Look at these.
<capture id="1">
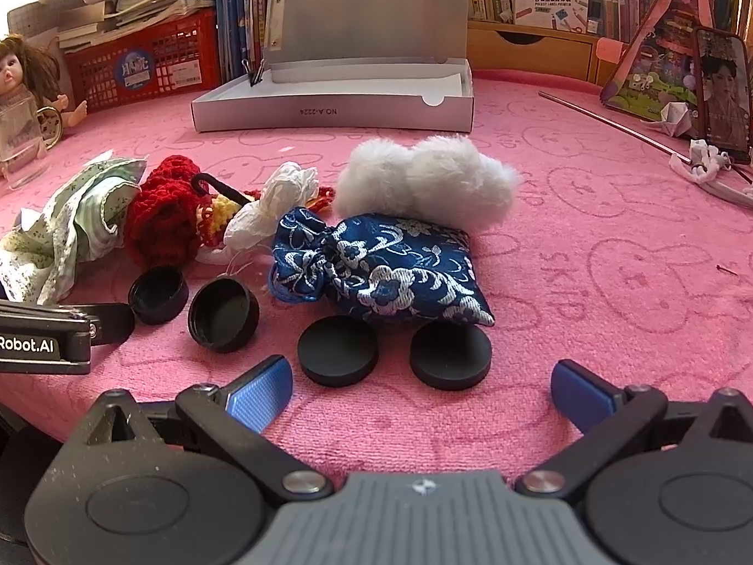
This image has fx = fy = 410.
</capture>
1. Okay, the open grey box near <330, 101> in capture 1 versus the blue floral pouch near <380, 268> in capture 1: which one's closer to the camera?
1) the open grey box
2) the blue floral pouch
2) the blue floral pouch
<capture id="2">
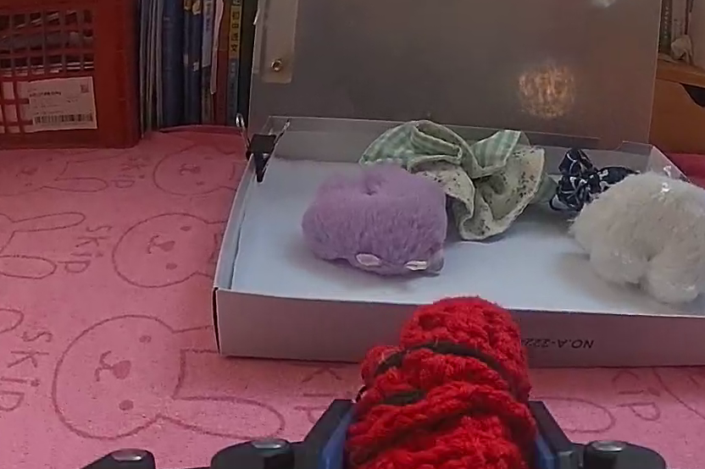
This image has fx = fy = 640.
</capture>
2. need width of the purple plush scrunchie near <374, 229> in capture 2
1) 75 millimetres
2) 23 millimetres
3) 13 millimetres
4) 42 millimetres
1) 75 millimetres
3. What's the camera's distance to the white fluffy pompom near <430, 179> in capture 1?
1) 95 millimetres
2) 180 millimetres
2) 180 millimetres
